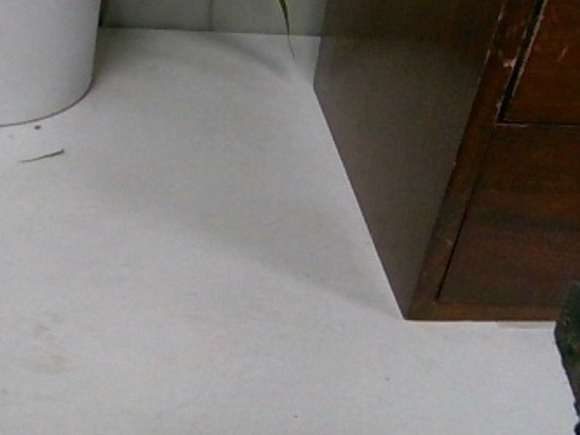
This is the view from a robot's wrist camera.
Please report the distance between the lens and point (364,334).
About 13.6 inches
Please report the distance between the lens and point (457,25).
About 11.7 inches
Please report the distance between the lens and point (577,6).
About 10.3 inches
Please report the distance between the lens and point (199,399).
About 11.9 inches
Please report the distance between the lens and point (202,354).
About 12.7 inches
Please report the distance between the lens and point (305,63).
About 22.8 inches
